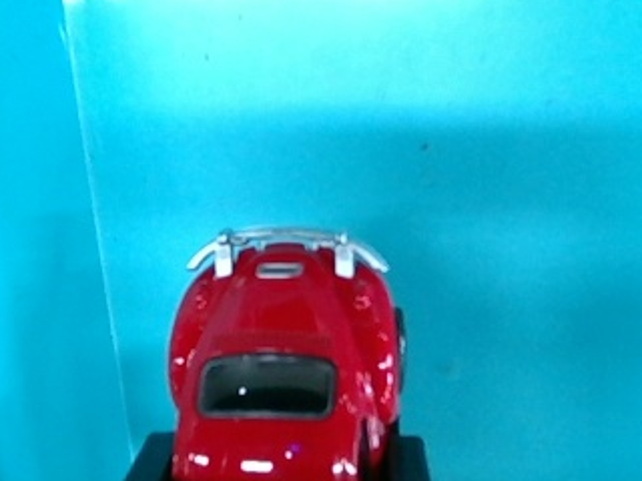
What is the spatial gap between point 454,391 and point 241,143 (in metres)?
0.106

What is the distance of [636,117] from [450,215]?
0.064 metres

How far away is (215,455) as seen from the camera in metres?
0.133

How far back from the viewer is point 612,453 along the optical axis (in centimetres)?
25.9

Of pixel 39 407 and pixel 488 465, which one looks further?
pixel 488 465

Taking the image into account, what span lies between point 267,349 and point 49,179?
0.108m

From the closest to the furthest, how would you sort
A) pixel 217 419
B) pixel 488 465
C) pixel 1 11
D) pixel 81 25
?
pixel 217 419 → pixel 1 11 → pixel 81 25 → pixel 488 465

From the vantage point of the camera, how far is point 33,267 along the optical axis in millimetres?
207

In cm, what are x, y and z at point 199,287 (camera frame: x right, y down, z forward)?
(-2.4, 0.9, 15.8)

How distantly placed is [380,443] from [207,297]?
0.044 m

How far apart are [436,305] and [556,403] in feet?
0.172

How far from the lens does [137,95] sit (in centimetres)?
23.7

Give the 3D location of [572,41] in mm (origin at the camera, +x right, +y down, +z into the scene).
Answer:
(76, -60, 228)

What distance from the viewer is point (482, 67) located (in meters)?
0.231

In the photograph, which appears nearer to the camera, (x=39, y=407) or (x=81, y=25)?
(x=39, y=407)

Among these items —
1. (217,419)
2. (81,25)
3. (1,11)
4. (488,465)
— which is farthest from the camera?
(488,465)

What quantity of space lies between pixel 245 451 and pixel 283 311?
2.6 cm

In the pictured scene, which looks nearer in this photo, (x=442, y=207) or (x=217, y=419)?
(x=217, y=419)

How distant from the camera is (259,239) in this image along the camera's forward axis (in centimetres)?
16.1

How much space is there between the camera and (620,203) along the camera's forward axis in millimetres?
239

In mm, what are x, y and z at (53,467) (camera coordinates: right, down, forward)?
(-72, 61, 213)

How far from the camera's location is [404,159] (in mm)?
238

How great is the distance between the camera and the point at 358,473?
133 mm
